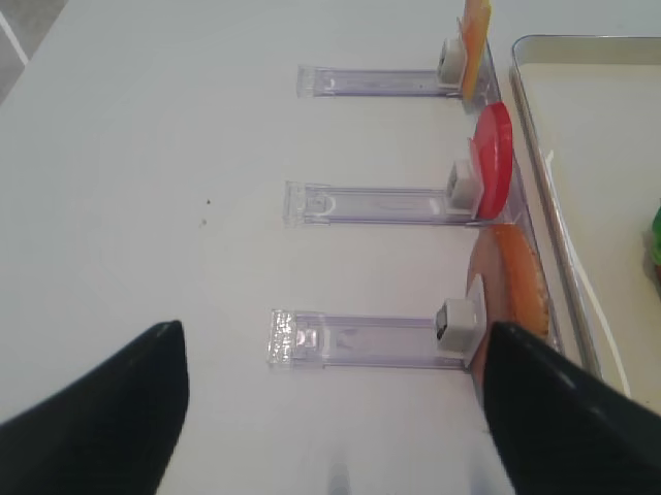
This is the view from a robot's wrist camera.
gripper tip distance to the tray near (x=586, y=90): 42.3 cm
